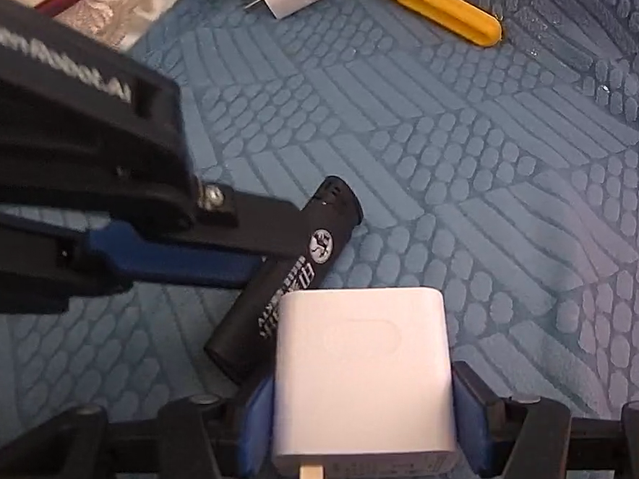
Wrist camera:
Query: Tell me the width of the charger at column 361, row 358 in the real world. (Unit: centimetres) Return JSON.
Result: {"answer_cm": 4.0}
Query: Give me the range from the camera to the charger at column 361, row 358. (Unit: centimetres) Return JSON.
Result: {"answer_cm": 12.4}
